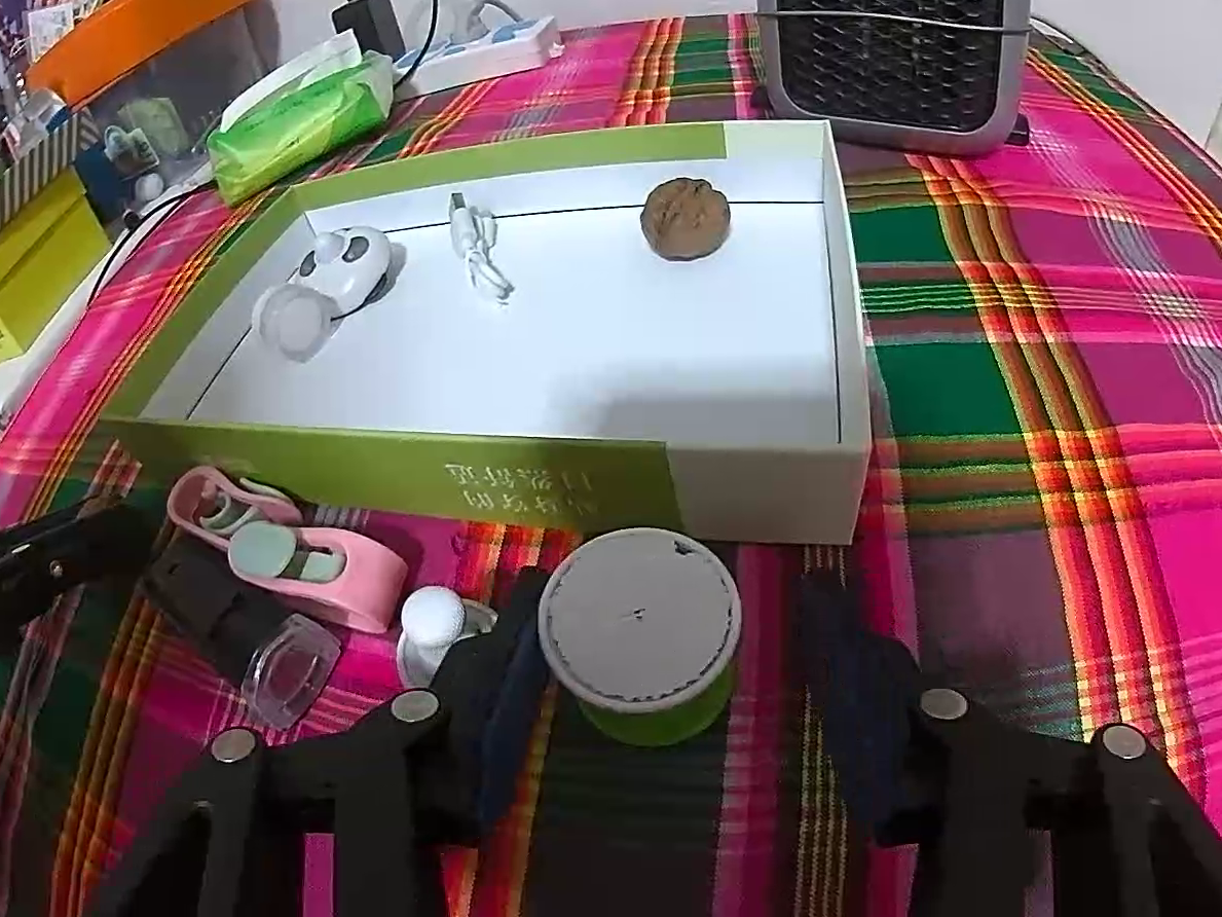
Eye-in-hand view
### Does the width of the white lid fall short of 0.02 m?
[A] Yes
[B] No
B

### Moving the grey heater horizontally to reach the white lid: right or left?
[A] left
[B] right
A

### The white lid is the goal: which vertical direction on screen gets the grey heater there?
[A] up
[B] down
B

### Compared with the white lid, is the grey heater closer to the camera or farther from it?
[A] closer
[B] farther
B

